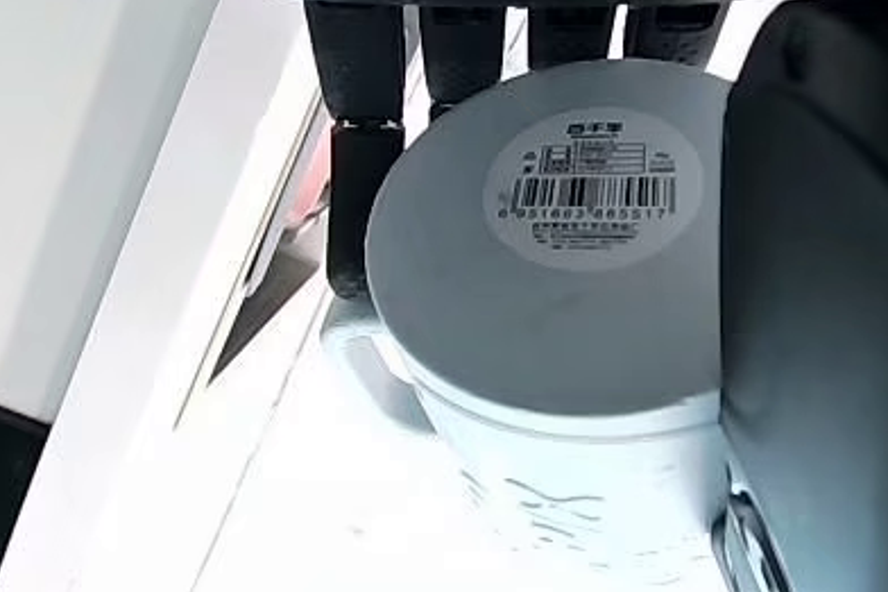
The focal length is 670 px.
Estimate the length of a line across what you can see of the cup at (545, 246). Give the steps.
Physical size ≈ 7.1 cm
Edges: (544, 538), (547, 68)
Size in pixels = √((547 - 544)² + (538 - 68)²) = 470 px
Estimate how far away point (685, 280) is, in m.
0.080
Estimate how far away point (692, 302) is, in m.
0.078
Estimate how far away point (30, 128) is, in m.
0.351
